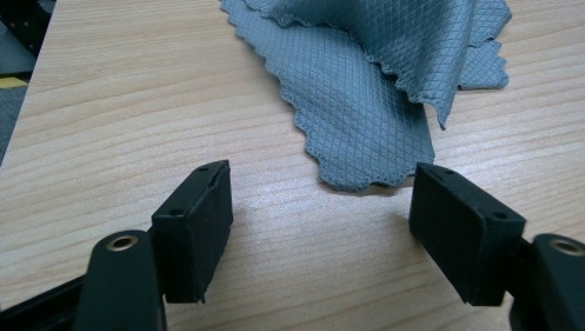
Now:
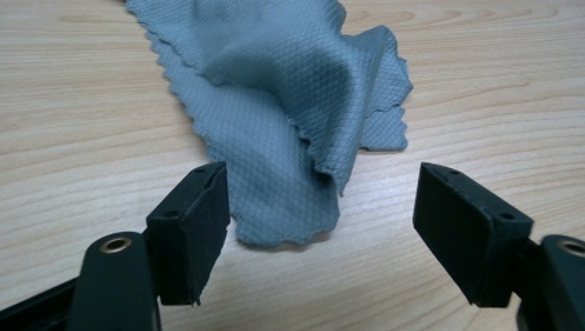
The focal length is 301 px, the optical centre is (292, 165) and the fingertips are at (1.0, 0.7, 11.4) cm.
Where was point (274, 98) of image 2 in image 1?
[348, 35]
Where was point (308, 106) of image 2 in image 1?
[392, 37]
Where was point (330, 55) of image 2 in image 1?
out of view
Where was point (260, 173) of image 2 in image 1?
[340, 111]
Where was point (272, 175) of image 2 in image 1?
[355, 114]
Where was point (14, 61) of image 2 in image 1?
[87, 16]
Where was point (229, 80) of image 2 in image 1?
[299, 19]
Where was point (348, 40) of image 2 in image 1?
out of view
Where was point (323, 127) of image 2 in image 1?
[414, 57]
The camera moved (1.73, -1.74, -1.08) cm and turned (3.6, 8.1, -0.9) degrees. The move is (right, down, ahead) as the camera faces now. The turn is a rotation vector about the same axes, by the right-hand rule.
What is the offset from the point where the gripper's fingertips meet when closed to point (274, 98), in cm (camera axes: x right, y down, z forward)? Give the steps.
Match in image 1: (348, 35)
Lens distortion: small
Without the rotation = (348, 35) rotated by (-3.6, -8.1, 0.9) degrees = (306, 59)
Parallax in y = 59 − 98 = -39 px
Pixels from centre = 59 − 165 = -106 px
Depth = (focal length × move down − pixels from centre × move ahead) ÷ parallax = (301 × (-1.74) − (-106) × (-1.08)) ÷ (-39) = (-523.74 − 114.48) ÷ (-39) = -638.22 ÷ (-39) = 16.4 cm
Right of the camera = (x − centre x) × depth ÷ focal length = (274 − 292) × 16.4 ÷ 301 = -1.0 cm
Down from the camera = (y − centre y) × depth ÷ focal length = (98 − 165) × 16.4 ÷ 301 = -3.7 cm
Offset = (right, down, depth) − fingertips = (-1.0, -3.7, 16.4) − (1.0, 0.7, 11.4) = (-2.0, -4.4, 5.0) cm
If I closed now, would that point be between the fingertips? no
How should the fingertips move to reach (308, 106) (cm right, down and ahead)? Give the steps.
Match in image 1: (392, 37)
Lens distortion: small
Without the rotation = (392, 37) rotated by (-3.6, -8.1, 0.9) degrees = (347, 64)
Parallax in y = 64 − 106 = -42 px
Pixels from centre = 64 − 165 = -101 px
Depth = (focal length × move down − pixels from centre × move ahead) ÷ parallax = (301 × (-1.74) − (-101) × (-1.08)) ÷ (-42) = (-523.74 − 109.08) ÷ (-42) = -632.82 ÷ (-42) = 15.1 cm
Right of the camera = (x − centre x) × depth ÷ focal length = (308 − 292) × 15.1 ÷ 301 = 0.8 cm
Down from the camera = (y − centre y) × depth ÷ focal length = (106 − 165) × 15.1 ÷ 301 = -3.0 cm
Offset = (right, down, depth) − fingertips = (0.8, -3.0, 15.1) − (1.0, 0.7, 11.4) = (-0.2, -3.7, 3.7) cm
If I closed now, would that point be between the fingertips? no
